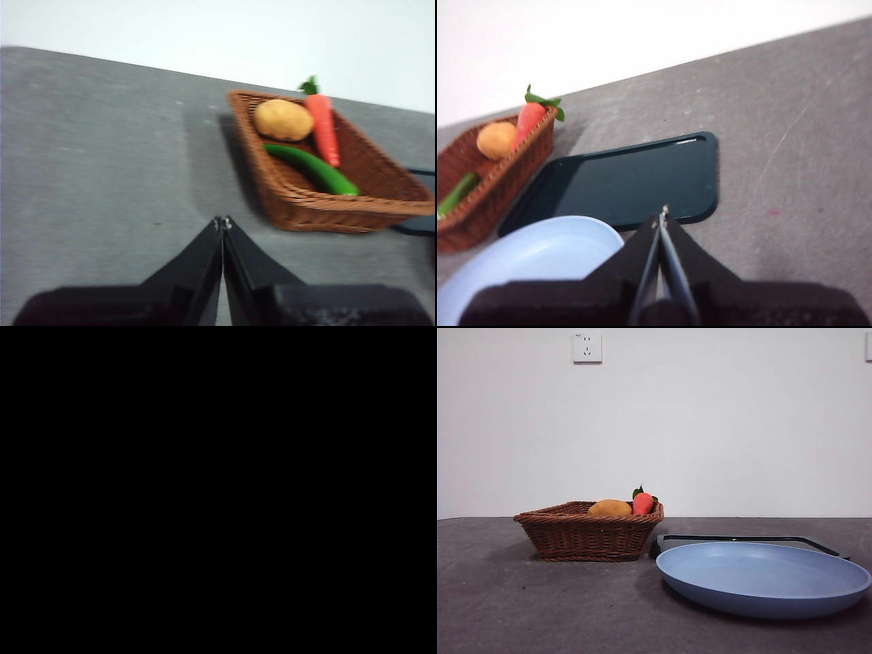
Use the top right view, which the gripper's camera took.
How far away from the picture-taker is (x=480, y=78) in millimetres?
831

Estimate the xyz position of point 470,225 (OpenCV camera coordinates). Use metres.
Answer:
(-0.212, 0.071, 0.345)

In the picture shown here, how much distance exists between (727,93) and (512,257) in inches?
15.78

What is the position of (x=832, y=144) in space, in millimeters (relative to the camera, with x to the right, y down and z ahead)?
(186, -18, 332)

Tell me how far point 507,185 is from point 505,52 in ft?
1.709

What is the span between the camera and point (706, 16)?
2.225ft

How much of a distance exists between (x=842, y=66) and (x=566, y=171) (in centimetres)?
45.2

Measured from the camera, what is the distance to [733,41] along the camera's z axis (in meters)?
0.700

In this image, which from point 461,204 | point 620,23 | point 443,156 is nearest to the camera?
point 461,204

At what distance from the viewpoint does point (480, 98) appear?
0.865 meters

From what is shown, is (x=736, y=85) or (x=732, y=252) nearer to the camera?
(x=732, y=252)

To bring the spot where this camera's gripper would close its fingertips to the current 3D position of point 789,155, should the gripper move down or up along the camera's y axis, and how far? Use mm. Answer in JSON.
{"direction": "up", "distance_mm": 33}

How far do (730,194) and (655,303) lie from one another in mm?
262

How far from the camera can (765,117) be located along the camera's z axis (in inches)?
16.49

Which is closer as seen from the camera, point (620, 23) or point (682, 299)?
point (682, 299)

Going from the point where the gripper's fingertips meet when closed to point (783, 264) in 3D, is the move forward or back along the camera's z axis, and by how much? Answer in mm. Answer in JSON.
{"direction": "forward", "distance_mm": 102}

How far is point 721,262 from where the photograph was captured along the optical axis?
0.254 m

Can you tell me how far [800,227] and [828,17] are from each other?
58.2 centimetres

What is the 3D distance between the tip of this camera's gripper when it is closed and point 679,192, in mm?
205

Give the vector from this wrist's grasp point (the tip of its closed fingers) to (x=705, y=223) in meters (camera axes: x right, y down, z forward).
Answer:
(0.044, 0.033, 0.160)

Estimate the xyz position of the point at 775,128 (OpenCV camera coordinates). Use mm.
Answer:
(147, -42, 389)

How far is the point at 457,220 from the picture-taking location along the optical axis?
0.323m

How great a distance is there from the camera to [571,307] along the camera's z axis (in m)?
0.053

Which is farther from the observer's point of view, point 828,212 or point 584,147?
point 584,147

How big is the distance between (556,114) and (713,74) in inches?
12.27

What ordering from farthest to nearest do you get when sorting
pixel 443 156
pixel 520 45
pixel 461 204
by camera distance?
1. pixel 520 45
2. pixel 443 156
3. pixel 461 204

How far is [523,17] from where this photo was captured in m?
0.725
